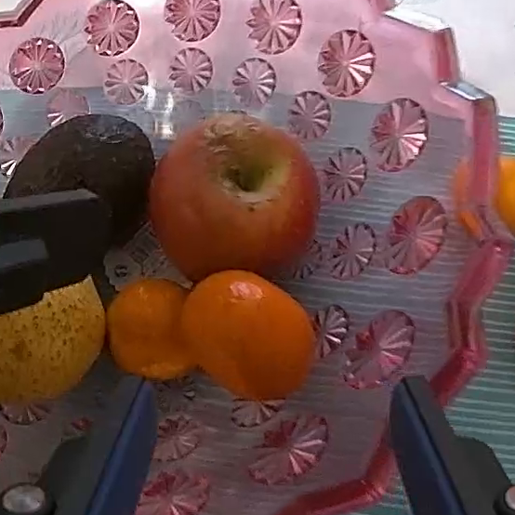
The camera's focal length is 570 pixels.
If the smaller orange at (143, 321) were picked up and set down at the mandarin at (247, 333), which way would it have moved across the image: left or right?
right
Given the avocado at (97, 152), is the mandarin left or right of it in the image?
right
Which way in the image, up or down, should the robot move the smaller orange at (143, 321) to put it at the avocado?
up
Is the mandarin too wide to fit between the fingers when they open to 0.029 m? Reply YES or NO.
YES
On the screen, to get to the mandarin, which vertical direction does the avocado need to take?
down
